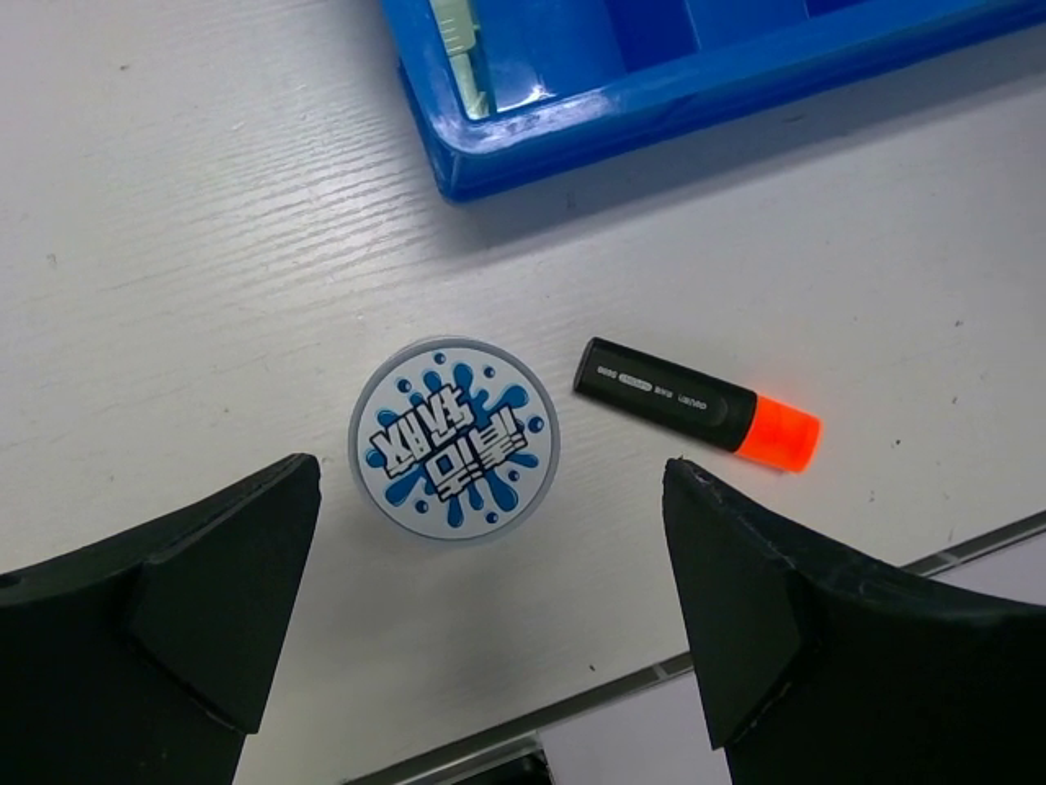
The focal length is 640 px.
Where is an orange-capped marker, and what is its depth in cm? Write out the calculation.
Position in the image: (674, 396)
Opposite edges: (582, 359), (815, 450)
Apparent size = sqrt((815 - 582)^2 + (450 - 359)^2) = 250 px
Physical size ≈ 10.6 cm
Depth = focal length * physical size / apparent size = 640 * 10.6 / 250 = 27.1 cm
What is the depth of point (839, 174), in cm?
27.5
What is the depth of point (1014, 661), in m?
0.047
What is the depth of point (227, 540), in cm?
10.4
